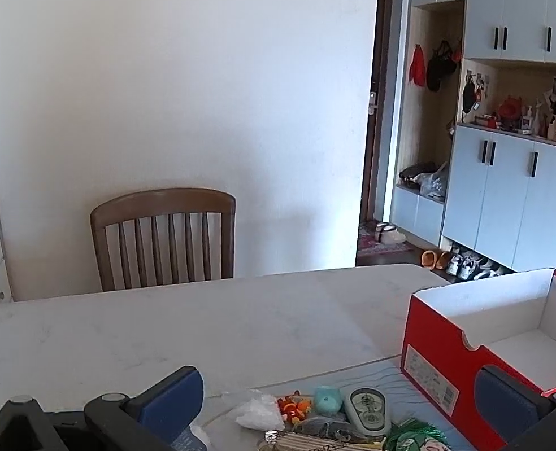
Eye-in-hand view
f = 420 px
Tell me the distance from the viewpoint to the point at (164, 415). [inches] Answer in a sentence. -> The camera sees the point at (164, 415) at a depth of 4.3 in.
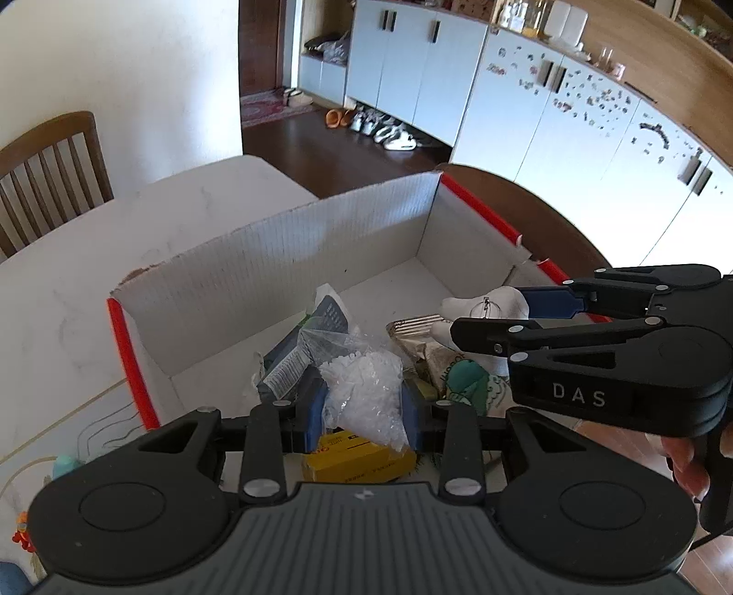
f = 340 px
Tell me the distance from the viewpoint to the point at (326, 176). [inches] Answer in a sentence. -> The camera sees the point at (326, 176) at a depth of 70.6 in.
